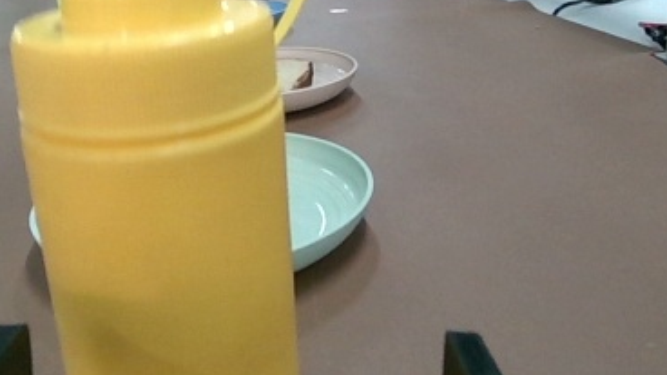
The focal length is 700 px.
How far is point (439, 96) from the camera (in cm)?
65.2
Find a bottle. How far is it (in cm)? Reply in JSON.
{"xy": [147, 80], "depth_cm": 14.1}
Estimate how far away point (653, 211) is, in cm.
40.5
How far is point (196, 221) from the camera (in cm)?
15.0
